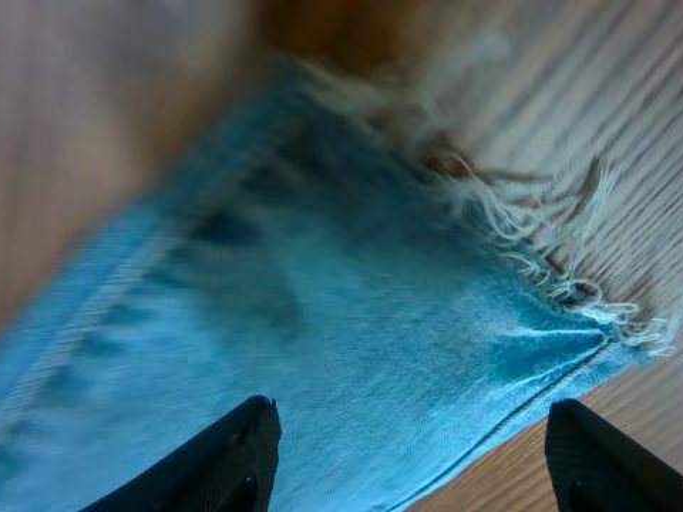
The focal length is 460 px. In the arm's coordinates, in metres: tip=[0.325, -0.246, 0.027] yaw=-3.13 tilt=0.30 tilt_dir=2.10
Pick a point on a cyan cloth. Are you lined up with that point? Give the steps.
Cyan cloth: pixel (290, 283)
Going straight down, the gripper lands at: (392, 310)
Gap right in the image ≈ -0.024 m
Gap up in the image ≈ 0.012 m
Image right, in the arm's axes = (cos(yaw), sin(yaw)) = (cos(-3.13), sin(-3.13)) = (-1.000, -0.012)
Image up, in the arm's axes = (-sin(yaw), cos(yaw)) = (0.012, -1.000)
Move = gap right * image right + gap up * image up = -0.024 * (-1.000, -0.012) + 0.012 * (0.012, -1.000) = (0.024, -0.012) m
Goal = tip + move = (0.325, -0.246) + (0.024, -0.012) = (0.349, -0.258) m
Distance to move = sqrt(0.024^2 + (-0.012)^2) = 0.027 m
Lined up (within 0.02 m)? 0.027 >= 0.02, so no
